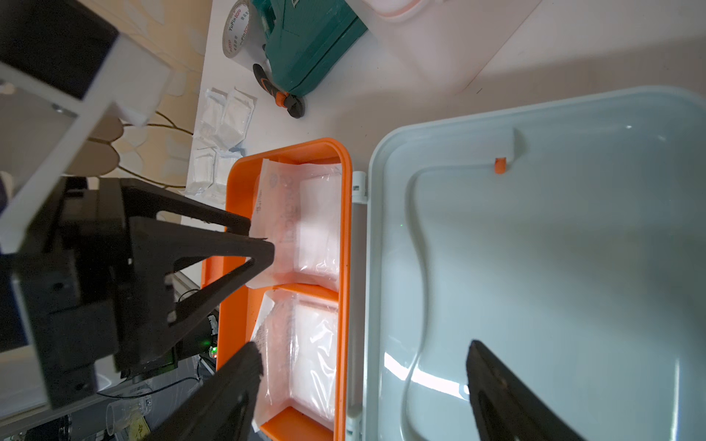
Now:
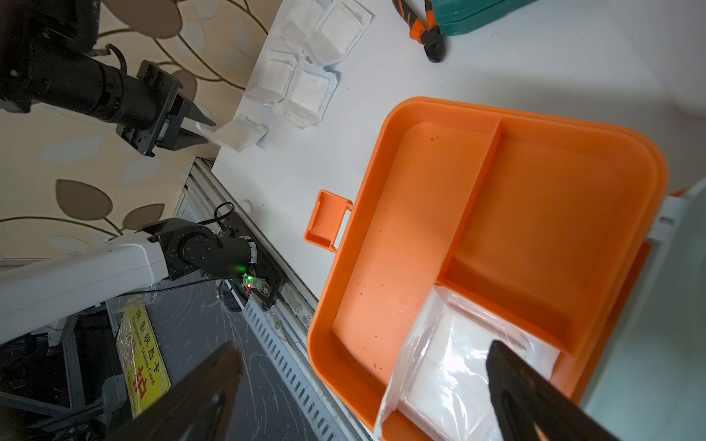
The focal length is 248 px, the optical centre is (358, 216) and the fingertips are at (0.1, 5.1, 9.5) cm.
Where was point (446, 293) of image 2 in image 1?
[291, 295]
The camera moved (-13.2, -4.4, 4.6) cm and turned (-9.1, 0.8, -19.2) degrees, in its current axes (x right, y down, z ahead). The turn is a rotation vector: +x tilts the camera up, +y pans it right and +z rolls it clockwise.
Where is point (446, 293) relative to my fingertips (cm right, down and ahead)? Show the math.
Match in image 1: (291, 295)
Lens distortion: small
Corrected for the turn = (291, 295) rotated by (9.1, -0.8, 19.2) degrees = (274, 228)
Disparity in x = 274 - 446 = -172 px
Pixels from centre = 274 - 358 = -84 px
Depth = (focal length * move right - pixels from centre * move ahead) / disparity = (248 * (-13.2) - (-84) * 4.6) / (-172) = (-3273.6 - (-386.4)) / (-172) = -2887.2 / (-172) = 16.8 cm
Right of the camera ~ 6.0 cm
Down from the camera ~ 4.8 cm
From the fingertips = (right, down, depth) - fingertips = (6.0, 4.8, 16.8) - (0.1, 5.1, 9.5) = (5.9, -0.3, 7.3) cm
Is that point where the fingertips would close? no
